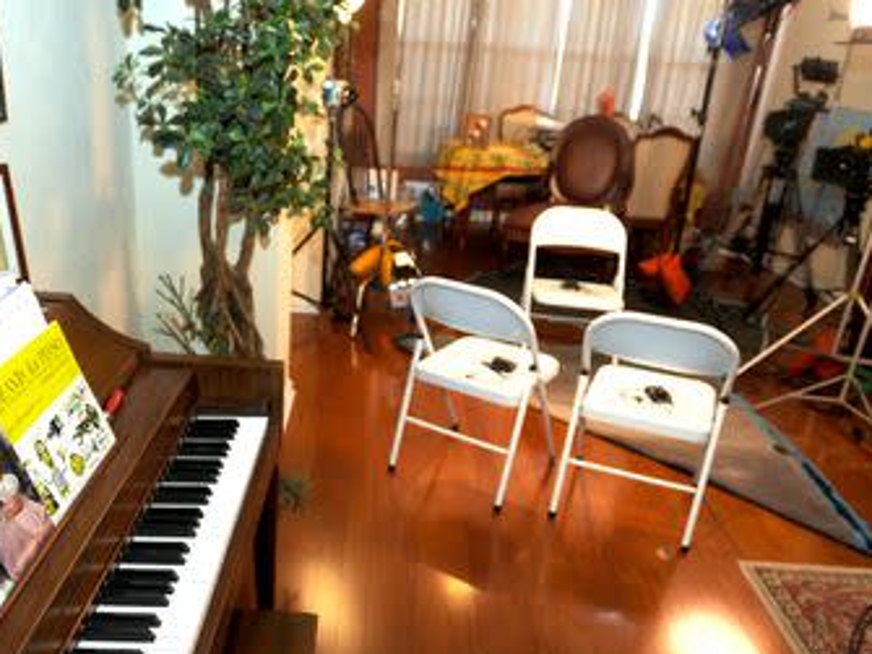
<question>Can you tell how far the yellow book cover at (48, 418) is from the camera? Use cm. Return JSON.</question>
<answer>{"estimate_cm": 117.7}</answer>
